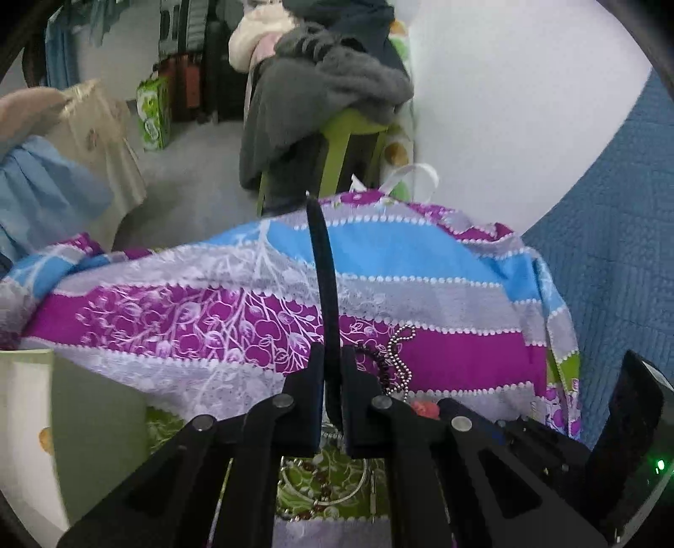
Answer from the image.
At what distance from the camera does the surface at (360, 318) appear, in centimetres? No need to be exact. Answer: 23 cm
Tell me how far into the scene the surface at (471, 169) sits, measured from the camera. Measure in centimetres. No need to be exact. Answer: 48 cm
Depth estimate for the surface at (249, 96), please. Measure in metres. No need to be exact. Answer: 0.75 m
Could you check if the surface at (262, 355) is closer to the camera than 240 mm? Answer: yep
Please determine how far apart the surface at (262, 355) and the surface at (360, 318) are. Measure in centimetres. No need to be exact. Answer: 9 cm
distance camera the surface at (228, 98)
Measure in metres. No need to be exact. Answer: 1.01 m
